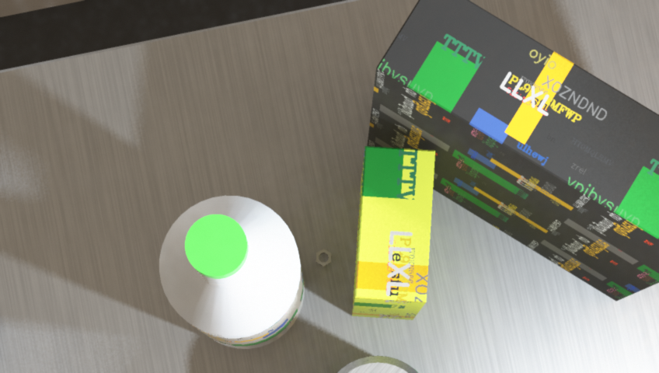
Depth to the box at (393, 232), please. Tell me briefly.
It's about 1.037m away.

Is the bottle at (233, 271) less than 2m away from where the picture was taken? True or false?
True.

Give the range difference of point (540, 274) relative to point (407, 164). Tell me briefly.
0.172m.

